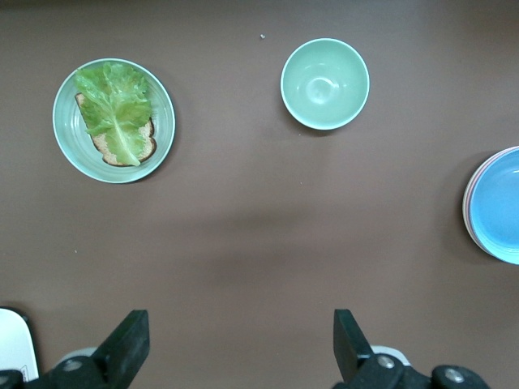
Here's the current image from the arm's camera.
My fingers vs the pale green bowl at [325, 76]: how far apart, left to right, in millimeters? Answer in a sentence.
The sideways correction needed to align the end effector with the pale green bowl at [325, 76] is 112 mm to the right.
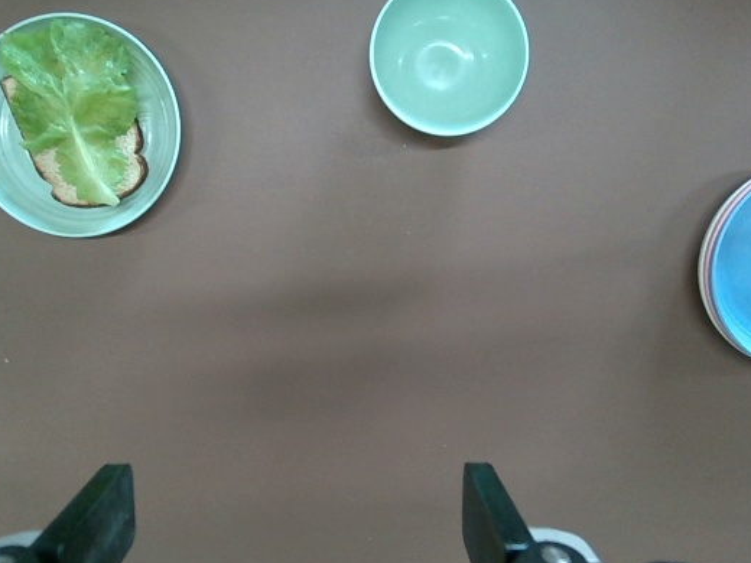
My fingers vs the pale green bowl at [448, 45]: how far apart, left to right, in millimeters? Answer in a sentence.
The sideways correction needed to align the end effector with the pale green bowl at [448, 45] is 111 mm to the right.
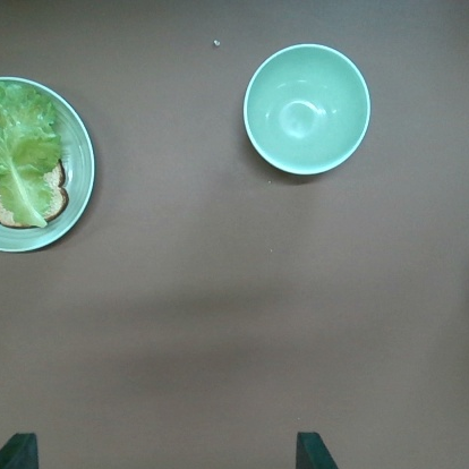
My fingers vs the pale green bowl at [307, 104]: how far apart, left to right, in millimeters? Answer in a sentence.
The sideways correction needed to align the end effector with the pale green bowl at [307, 104] is 136 mm to the right.
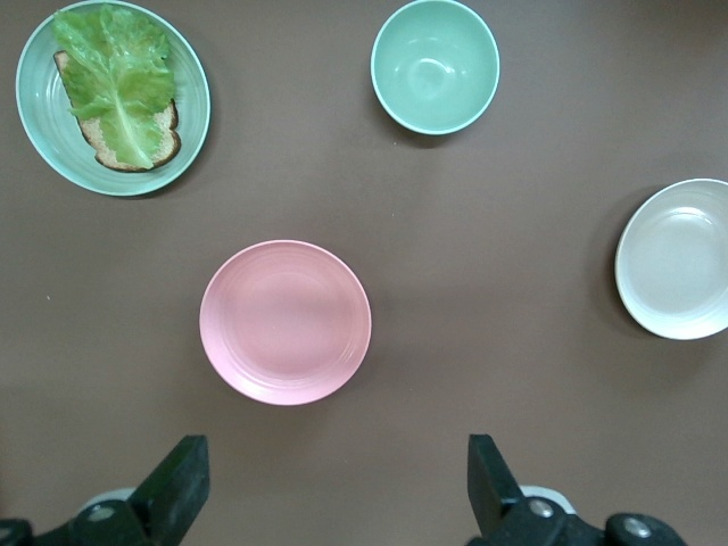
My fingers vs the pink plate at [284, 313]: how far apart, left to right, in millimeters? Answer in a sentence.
The sideways correction needed to align the end effector with the pink plate is 91 mm to the left.
